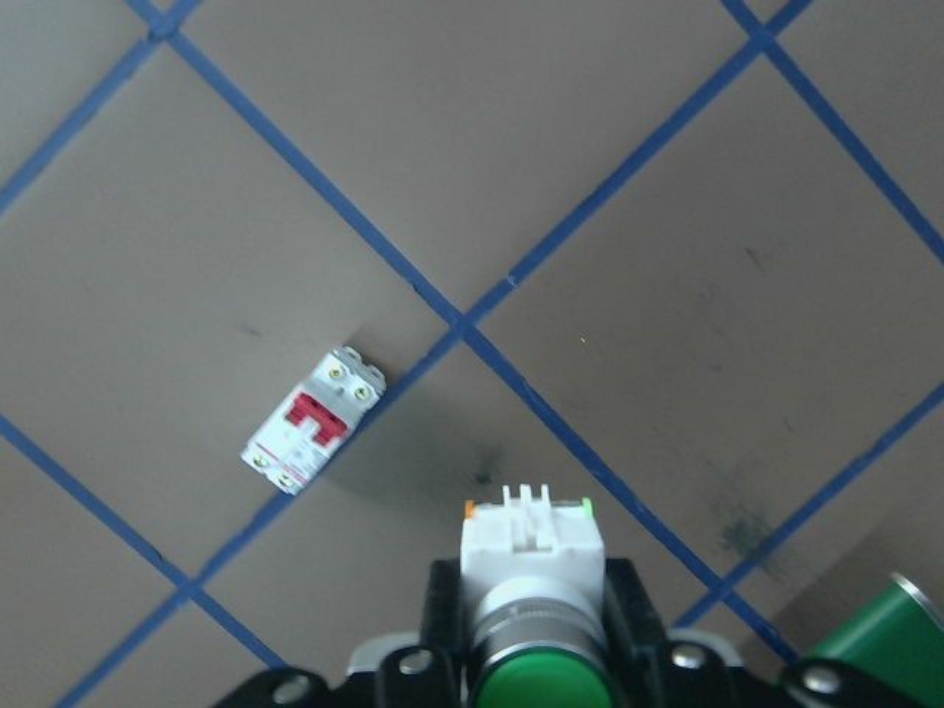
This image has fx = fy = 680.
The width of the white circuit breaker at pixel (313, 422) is 3.9 centimetres.
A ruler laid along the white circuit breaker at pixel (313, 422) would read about 8.5 centimetres.
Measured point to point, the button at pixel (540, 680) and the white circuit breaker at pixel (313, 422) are 27.7 centimetres apart.
